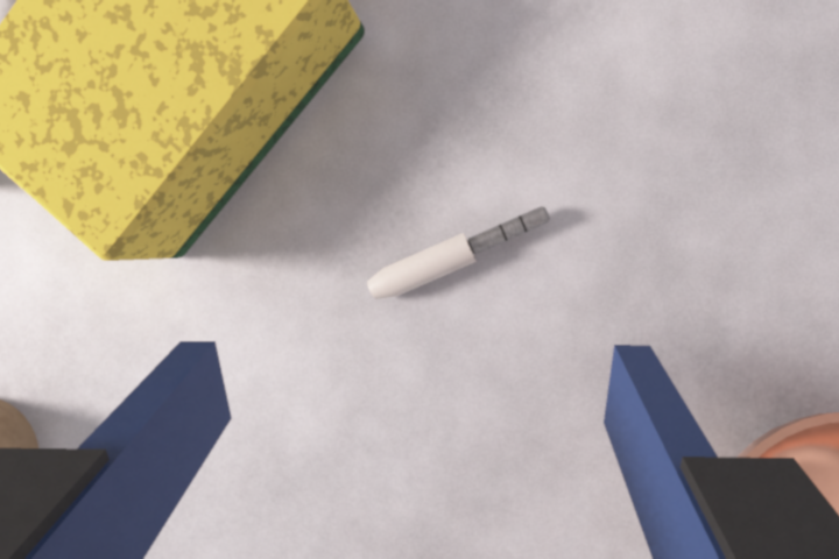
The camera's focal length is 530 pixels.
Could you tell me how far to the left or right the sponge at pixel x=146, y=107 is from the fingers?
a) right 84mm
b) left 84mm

b

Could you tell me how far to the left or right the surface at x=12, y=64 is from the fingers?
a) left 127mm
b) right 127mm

a

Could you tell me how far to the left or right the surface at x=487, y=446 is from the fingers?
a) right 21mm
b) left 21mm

a

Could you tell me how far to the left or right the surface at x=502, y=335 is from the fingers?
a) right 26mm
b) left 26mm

a

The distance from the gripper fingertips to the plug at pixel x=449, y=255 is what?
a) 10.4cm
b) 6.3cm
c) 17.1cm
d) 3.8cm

b

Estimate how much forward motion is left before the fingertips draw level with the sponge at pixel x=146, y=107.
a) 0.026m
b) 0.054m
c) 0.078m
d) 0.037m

b

